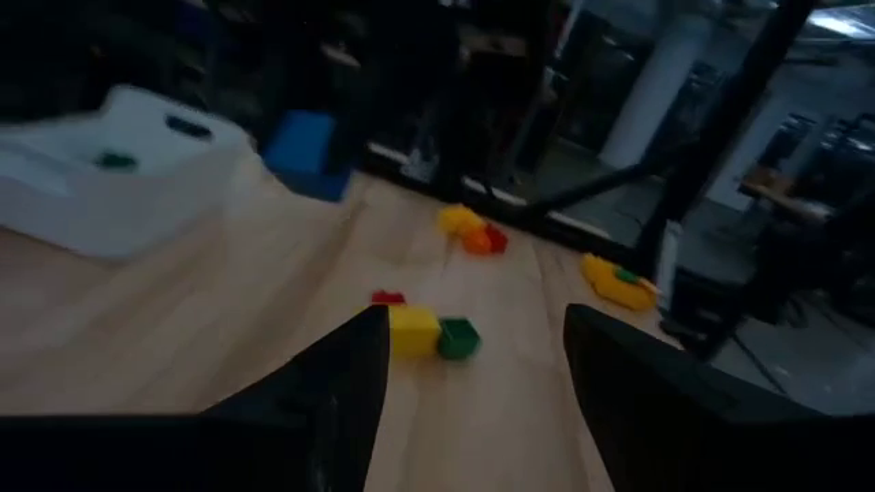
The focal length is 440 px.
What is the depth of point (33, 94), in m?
2.204
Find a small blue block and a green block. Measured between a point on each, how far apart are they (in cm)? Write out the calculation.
Small blue block: at (298, 144), depth ≈ 19.8 cm
Green block: at (460, 339), depth ≈ 38.8 cm
Difference in the image plane ≈ 15.0 cm
Depth difference = 38.8 - 19.8 = 19.0 cm
Total distance = √(difference in the image plane² + depth difference²) = √(15.0² + 19.0²) = 24.2 cm
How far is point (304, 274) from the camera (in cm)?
43.5
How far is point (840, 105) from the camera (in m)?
3.793
